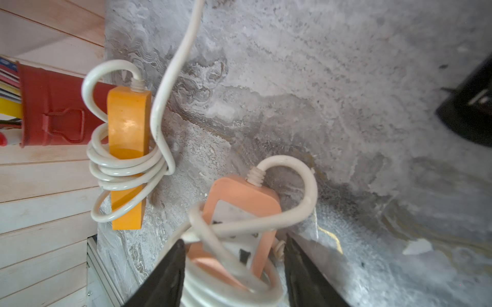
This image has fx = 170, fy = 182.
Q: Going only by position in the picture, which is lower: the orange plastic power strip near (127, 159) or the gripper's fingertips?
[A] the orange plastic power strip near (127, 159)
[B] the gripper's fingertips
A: [B]
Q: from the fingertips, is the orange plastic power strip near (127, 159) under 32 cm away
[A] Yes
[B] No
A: [A]
